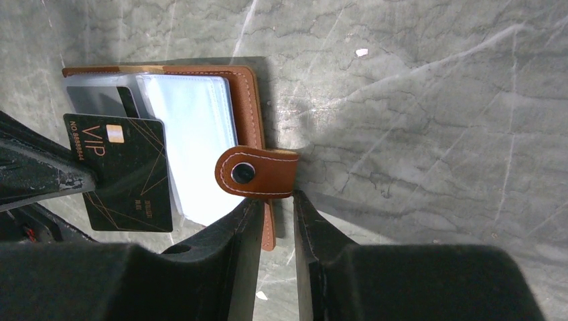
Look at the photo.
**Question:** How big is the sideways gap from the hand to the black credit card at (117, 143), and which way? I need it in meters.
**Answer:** left: 0.096 meters

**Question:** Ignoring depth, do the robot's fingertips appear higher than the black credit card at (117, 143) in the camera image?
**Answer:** no

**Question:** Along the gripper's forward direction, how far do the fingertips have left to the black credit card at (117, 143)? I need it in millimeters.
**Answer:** roughly 35 millimeters

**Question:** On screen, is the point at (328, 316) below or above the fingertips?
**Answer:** below

